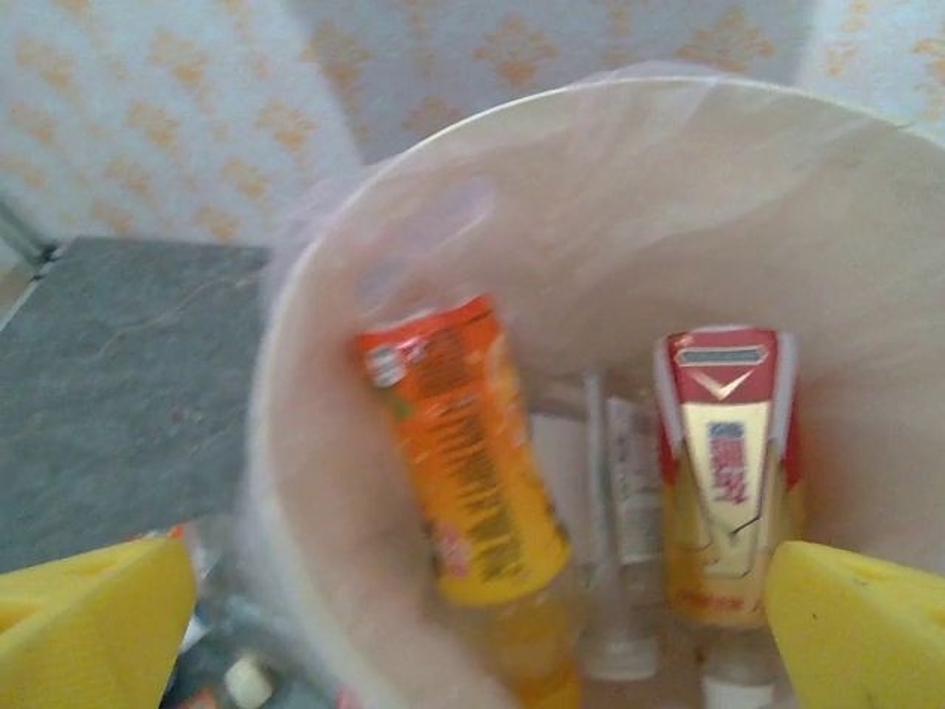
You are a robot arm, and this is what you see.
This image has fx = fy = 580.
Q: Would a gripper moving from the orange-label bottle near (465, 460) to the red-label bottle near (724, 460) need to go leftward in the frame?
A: no
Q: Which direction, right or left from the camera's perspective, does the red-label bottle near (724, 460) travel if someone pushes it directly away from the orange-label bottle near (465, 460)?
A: right
